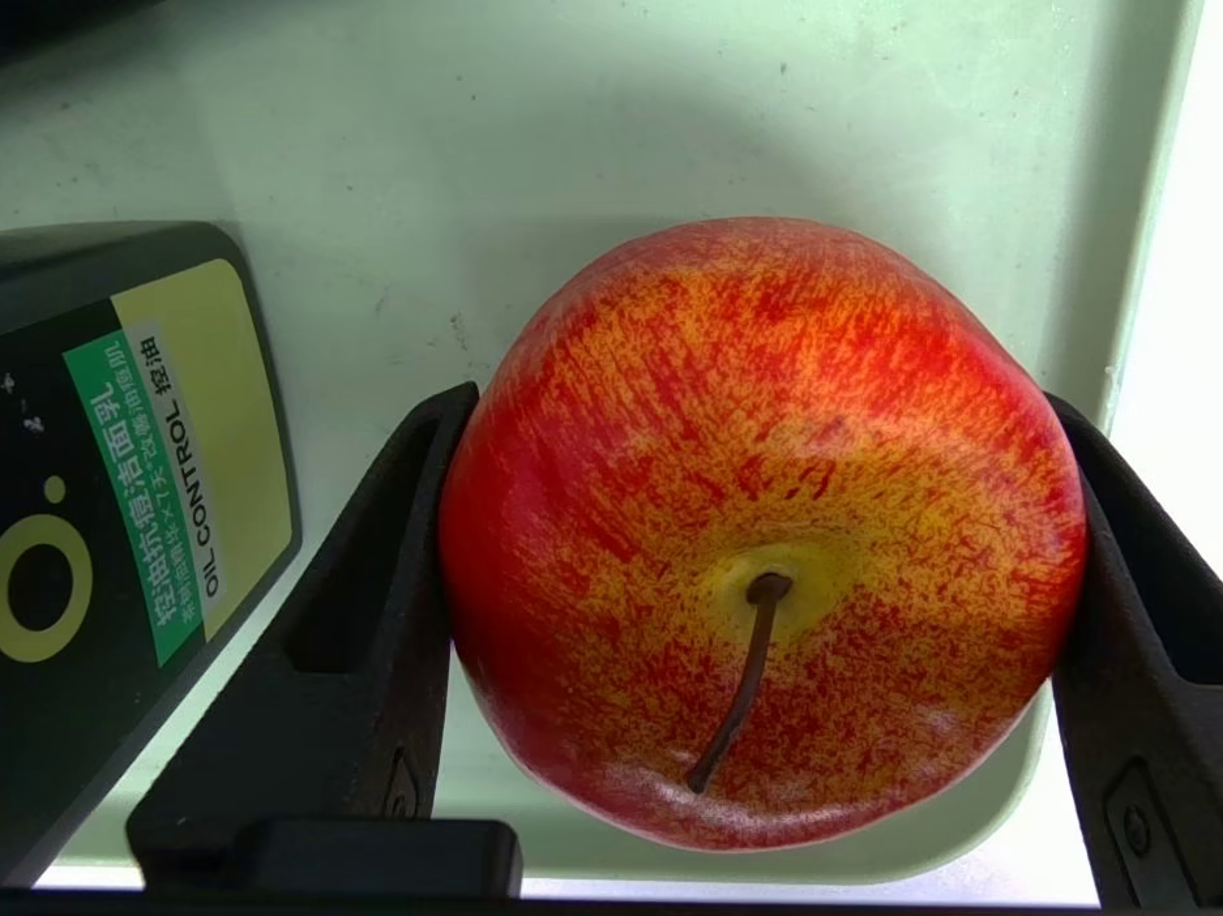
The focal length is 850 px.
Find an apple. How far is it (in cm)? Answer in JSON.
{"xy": [762, 503], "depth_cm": 7.8}
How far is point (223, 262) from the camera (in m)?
0.133
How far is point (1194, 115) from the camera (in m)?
0.134
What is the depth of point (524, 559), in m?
0.083
